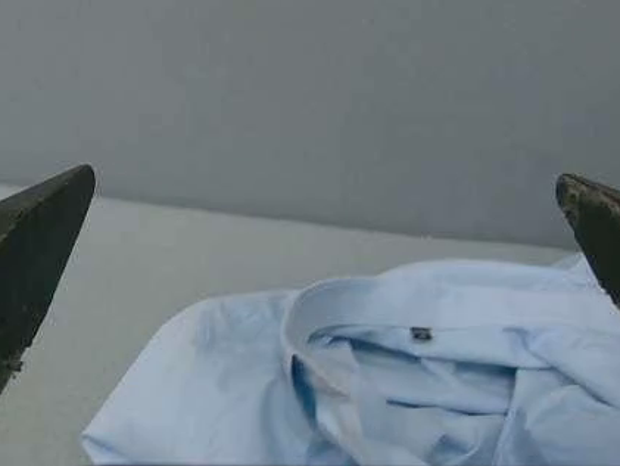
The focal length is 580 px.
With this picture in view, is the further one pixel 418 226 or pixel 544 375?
pixel 418 226

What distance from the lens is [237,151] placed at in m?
0.526

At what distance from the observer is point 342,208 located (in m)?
0.569

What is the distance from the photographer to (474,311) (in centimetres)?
43.3

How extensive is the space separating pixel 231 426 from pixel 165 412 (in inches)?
1.68

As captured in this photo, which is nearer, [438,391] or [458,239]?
[438,391]

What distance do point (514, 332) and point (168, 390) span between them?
9.53 inches

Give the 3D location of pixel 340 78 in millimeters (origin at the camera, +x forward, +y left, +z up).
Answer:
(485, -26, 130)

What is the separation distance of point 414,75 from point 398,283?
0.580 feet

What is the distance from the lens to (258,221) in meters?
0.583

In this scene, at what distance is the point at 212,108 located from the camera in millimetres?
498

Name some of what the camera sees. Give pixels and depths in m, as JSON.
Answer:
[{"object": "shirt", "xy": [442, 375], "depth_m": 0.422}]

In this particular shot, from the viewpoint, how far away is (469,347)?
1.389ft

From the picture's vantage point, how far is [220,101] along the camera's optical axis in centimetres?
49.4

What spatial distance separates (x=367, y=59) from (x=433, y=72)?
58mm

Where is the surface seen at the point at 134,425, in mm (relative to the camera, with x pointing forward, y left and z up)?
(342, 103, -112)

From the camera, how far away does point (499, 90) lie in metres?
0.494
